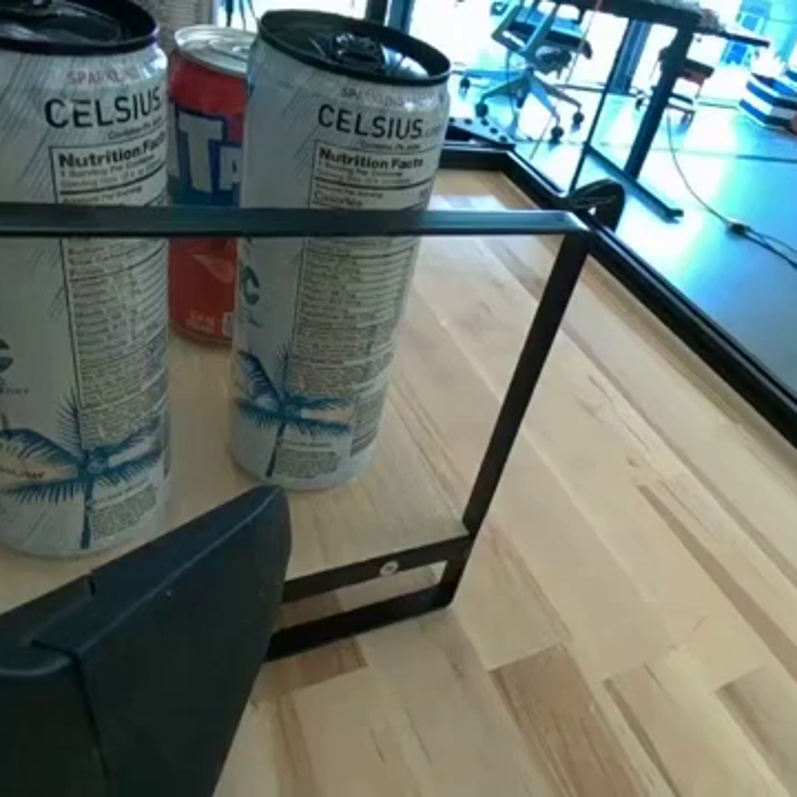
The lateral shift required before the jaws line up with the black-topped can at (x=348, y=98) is 5.0 cm left.
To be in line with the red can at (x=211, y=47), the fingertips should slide 11.9 cm left.
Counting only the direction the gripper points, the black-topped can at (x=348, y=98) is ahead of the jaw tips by 10.2 cm.
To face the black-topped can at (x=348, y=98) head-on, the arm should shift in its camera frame up.
